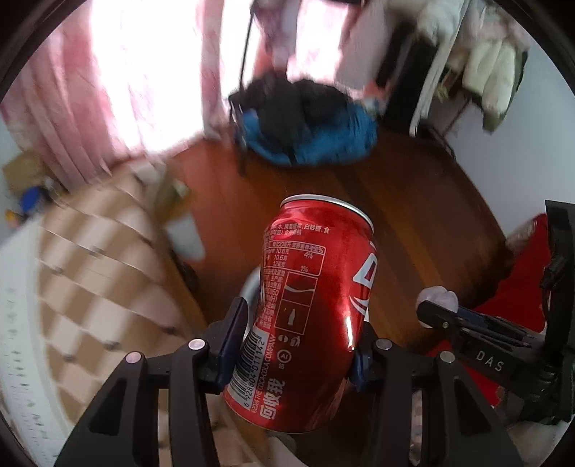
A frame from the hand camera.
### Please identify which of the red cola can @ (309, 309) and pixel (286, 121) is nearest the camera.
red cola can @ (309, 309)

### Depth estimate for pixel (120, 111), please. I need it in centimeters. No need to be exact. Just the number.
58

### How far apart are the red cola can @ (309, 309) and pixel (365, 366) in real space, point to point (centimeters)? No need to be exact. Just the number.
3

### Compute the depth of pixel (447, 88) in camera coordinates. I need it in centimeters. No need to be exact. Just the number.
67

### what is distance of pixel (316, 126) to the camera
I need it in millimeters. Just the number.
738

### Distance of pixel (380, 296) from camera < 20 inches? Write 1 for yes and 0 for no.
0

